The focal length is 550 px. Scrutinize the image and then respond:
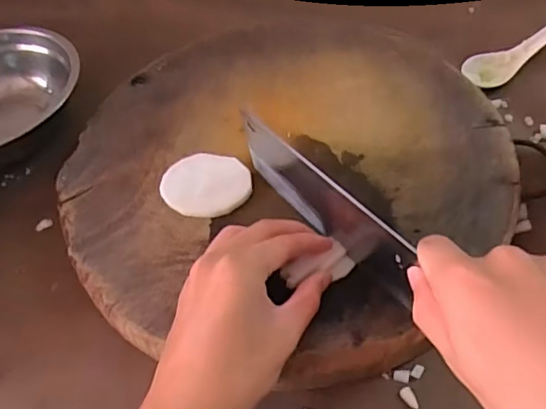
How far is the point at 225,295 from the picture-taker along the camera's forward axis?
0.299m

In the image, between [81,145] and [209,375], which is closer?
[209,375]

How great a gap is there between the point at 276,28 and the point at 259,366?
37.5 cm

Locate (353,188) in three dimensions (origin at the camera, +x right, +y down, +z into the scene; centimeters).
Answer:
(6.2, -1.2, 41.8)

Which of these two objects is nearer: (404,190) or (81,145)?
(404,190)

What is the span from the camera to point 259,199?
1.389 ft

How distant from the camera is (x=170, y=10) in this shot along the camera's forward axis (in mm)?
624

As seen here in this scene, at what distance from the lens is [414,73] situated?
0.494 metres

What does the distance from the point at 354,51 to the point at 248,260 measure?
0.966 feet

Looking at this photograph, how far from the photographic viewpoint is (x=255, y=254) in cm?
31.1

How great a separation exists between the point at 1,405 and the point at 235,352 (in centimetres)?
20.1

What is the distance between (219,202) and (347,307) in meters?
0.127

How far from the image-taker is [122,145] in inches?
18.36

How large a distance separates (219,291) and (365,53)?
0.315 metres

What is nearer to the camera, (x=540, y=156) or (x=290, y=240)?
(x=290, y=240)

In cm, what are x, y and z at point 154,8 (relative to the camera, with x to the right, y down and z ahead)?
(-13.5, -22.4, 62.2)

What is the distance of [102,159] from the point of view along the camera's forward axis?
1.503 ft

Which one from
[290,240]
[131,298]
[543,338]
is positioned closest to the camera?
[543,338]

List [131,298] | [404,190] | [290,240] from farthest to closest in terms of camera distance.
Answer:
1. [404,190]
2. [131,298]
3. [290,240]

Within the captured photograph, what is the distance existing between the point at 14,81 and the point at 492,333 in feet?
1.760

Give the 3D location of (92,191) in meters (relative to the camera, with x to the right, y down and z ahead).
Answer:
(-0.145, -0.010, 0.436)

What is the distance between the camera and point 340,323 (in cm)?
35.5

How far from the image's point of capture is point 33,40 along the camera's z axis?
1.770 ft
